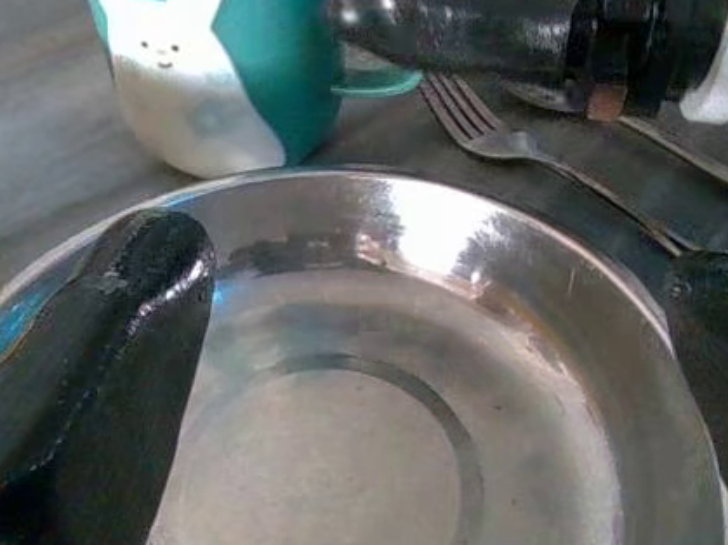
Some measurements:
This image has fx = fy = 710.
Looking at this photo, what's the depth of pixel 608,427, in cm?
16.9 cm
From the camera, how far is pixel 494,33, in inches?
6.9 in
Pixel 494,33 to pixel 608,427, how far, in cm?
10.1 cm
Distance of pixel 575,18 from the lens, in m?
0.167 m
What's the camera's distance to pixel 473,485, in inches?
6.4 in
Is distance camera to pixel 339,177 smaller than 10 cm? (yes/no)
no
